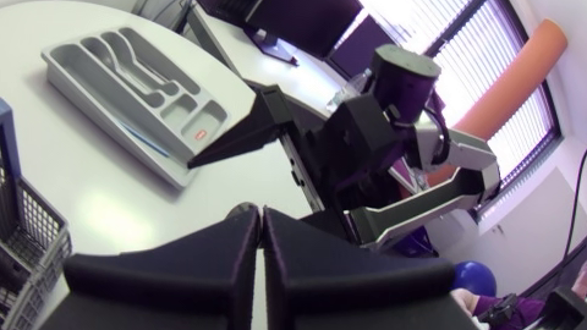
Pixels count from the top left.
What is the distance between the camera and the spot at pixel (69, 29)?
43.5 cm

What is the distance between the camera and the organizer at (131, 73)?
51.3 cm

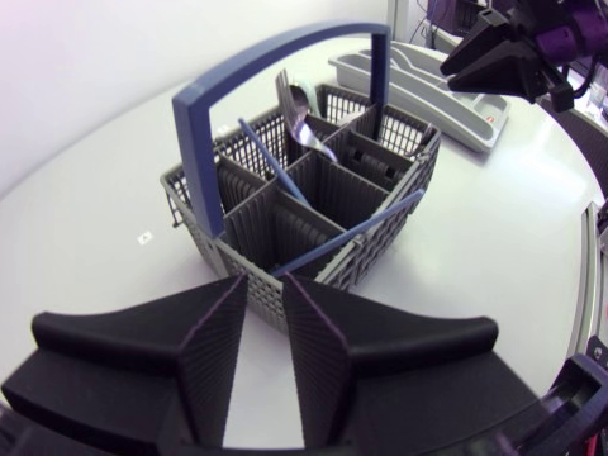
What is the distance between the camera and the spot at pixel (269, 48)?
12.3 cm

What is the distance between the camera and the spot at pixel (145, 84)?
52.2 cm

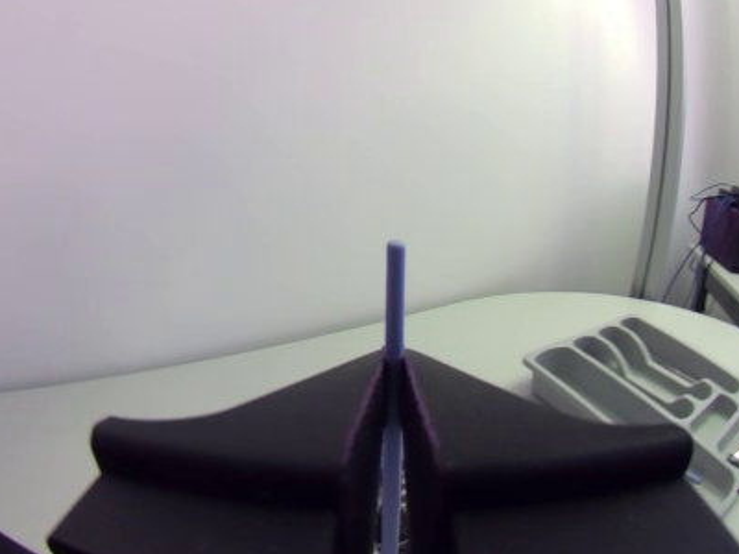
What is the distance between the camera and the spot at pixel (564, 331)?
72.5 cm

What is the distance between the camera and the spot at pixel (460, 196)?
80.3 cm

